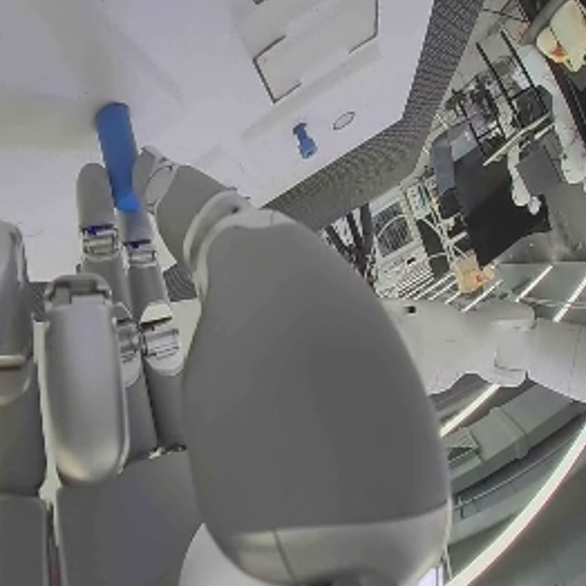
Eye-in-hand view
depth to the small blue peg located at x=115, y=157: 102 mm
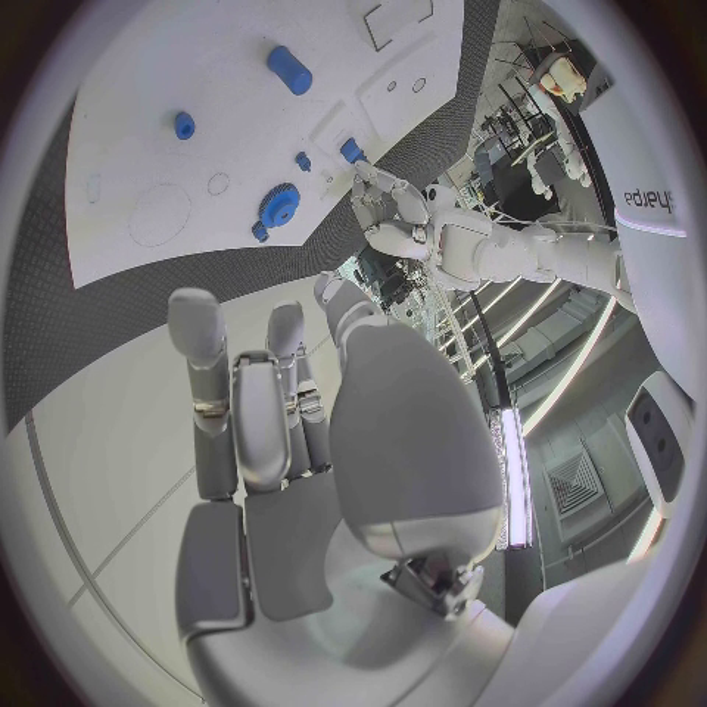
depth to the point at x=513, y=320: 2341 mm
